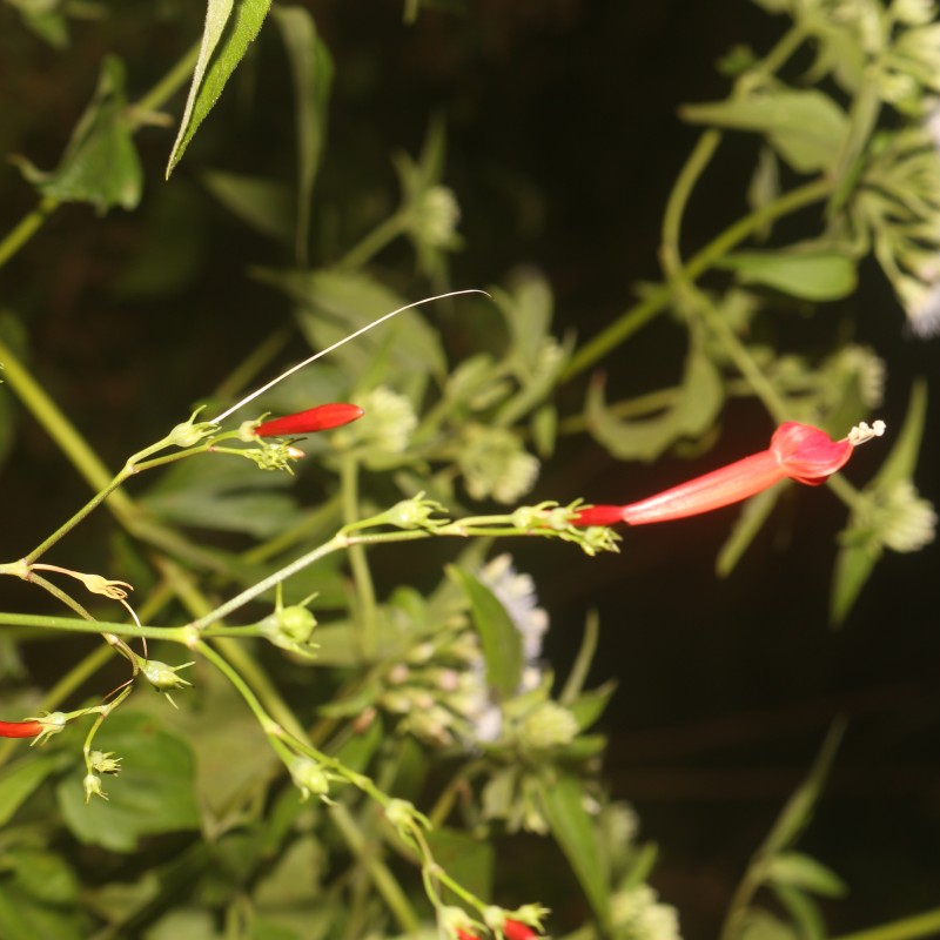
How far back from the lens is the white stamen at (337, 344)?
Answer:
18.6 centimetres
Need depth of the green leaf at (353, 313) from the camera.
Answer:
27.3 centimetres
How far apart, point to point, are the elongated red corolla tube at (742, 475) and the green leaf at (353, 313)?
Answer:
9.3 centimetres
